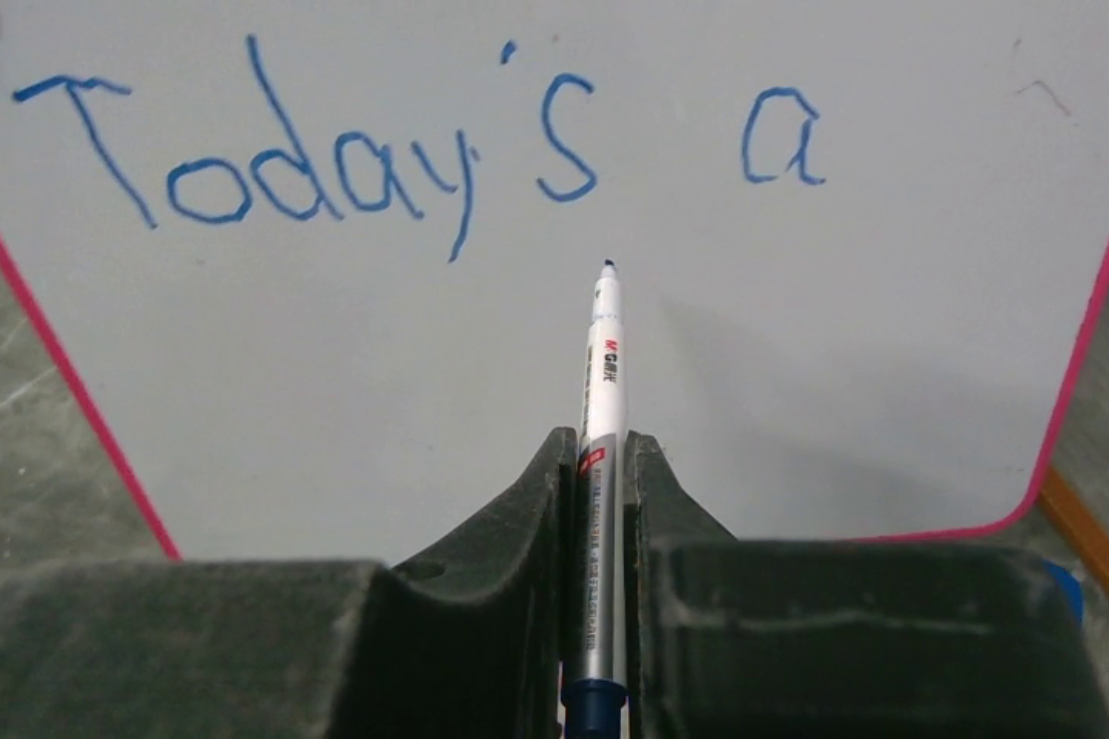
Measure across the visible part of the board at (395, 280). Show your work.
Real size ≈ 41.8 cm
Edge pixels: (11, 280), (1106, 280)
Size in the image = 1106 - 11 = 1095 px
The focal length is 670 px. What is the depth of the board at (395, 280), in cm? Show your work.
Depth = focal length * real size / size in the image = 670 * 41.8 / 1095 = 25.6 cm
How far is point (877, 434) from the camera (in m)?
0.304
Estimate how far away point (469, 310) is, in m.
0.258
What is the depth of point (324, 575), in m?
0.036
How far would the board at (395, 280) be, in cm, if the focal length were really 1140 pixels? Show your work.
Depth = focal length * real size / size in the image = 1140 * 41.8 / 1095 = 43.5 cm
